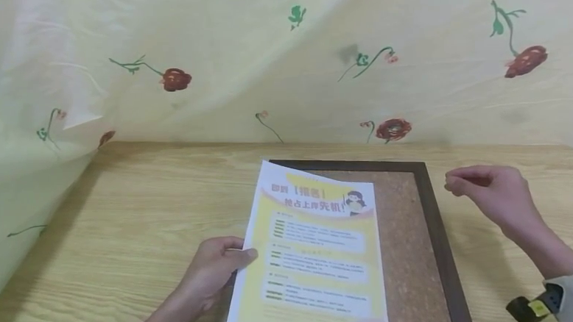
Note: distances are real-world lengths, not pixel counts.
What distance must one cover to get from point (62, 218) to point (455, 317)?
67.4 centimetres

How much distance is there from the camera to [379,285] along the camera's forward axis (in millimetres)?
521

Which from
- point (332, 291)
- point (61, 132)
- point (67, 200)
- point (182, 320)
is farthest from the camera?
point (67, 200)

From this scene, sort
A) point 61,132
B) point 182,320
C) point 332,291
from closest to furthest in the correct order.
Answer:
1. point 182,320
2. point 332,291
3. point 61,132

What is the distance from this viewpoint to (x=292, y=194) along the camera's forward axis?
606mm

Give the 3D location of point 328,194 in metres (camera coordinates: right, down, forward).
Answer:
(0.074, 0.064, 0.625)

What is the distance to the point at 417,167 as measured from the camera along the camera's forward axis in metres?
0.659

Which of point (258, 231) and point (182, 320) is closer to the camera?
point (182, 320)

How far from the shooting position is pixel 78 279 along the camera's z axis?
1.892 ft

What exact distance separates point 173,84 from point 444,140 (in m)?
0.548

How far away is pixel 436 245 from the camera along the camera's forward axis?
0.552 metres

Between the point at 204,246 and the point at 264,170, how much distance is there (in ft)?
0.615

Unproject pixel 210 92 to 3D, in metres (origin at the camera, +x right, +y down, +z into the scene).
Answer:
(-0.147, -0.146, 0.658)

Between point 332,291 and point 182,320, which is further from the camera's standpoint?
point 332,291

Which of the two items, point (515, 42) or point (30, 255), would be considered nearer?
point (515, 42)

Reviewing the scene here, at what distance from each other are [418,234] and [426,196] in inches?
3.26

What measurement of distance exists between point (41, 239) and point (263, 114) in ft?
1.528

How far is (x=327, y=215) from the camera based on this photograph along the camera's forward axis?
59.6 cm

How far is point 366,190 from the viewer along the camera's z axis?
2.093ft

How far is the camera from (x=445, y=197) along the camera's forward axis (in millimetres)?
615

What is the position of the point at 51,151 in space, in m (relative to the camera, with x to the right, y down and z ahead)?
(-0.370, -0.017, 0.552)

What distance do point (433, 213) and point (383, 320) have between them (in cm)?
20.9

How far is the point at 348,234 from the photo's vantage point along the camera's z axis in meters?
0.576
